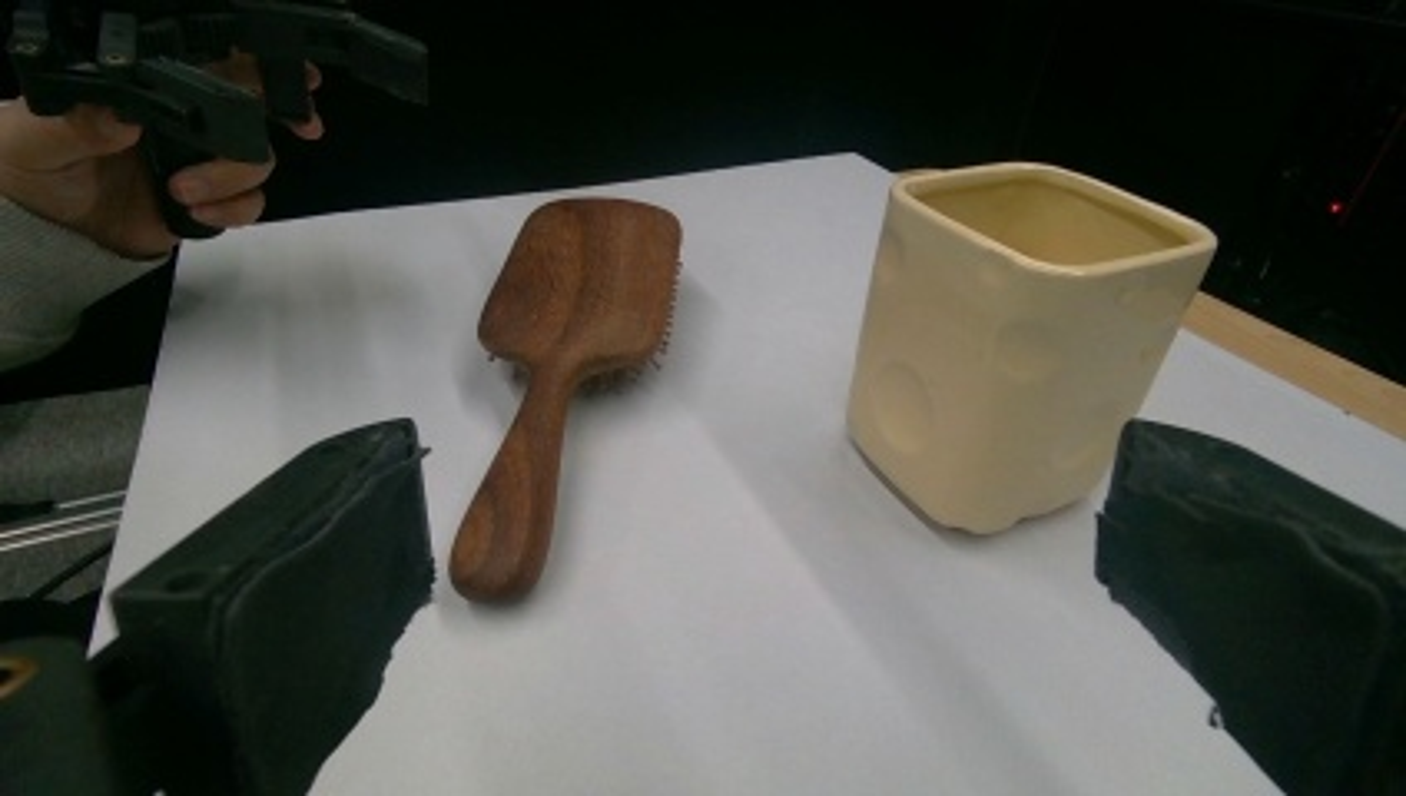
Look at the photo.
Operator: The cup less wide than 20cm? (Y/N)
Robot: Y
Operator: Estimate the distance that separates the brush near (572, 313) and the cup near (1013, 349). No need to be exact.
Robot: 18cm
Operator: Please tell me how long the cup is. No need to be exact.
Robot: 14cm
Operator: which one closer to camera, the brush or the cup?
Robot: the cup
